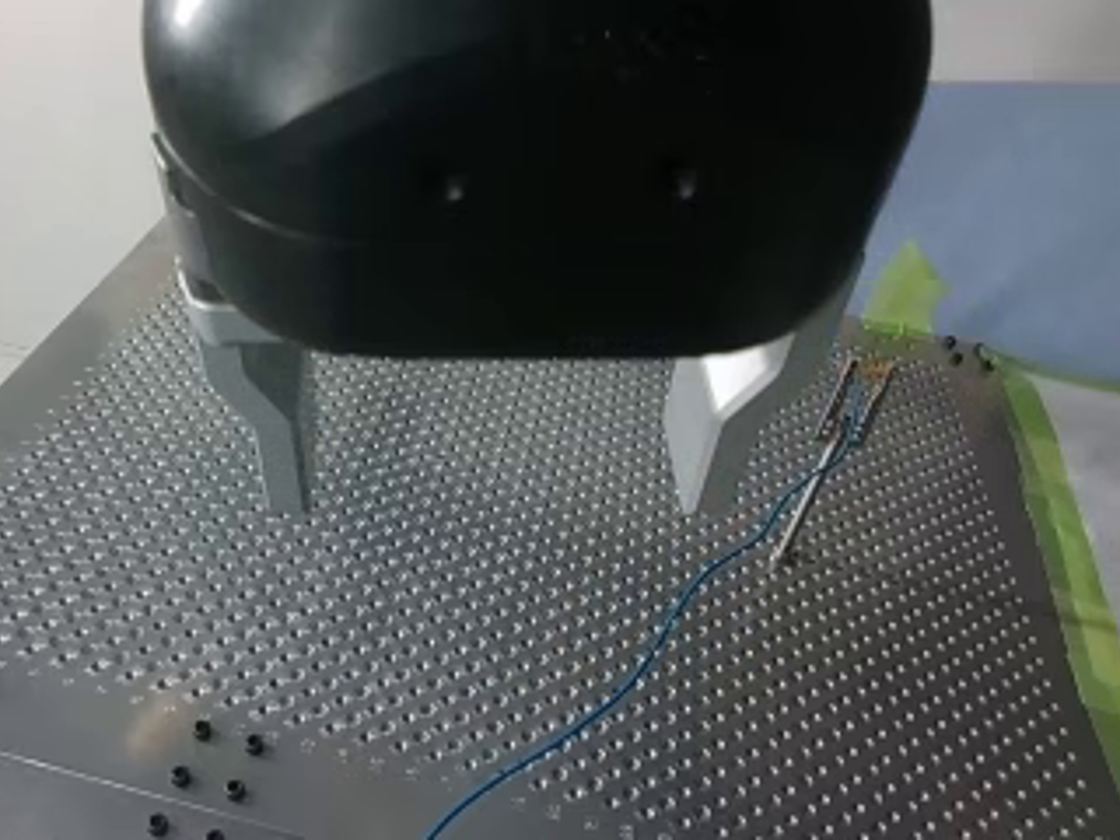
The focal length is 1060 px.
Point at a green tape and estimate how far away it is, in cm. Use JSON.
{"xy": [911, 288], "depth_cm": 106.5}
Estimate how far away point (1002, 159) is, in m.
1.31
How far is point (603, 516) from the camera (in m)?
0.78
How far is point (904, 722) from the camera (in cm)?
66.5
